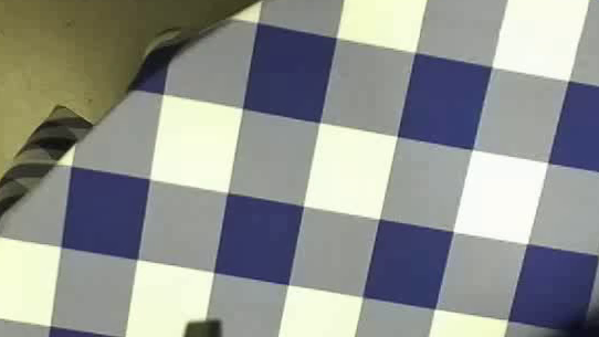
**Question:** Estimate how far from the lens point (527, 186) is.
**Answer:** Depth: 0.431 meters.

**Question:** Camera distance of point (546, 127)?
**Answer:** 0.429 meters from the camera.

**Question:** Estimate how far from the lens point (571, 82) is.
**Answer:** Depth: 0.427 meters.

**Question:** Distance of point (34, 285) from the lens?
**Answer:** Somewhere near 0.428 meters.

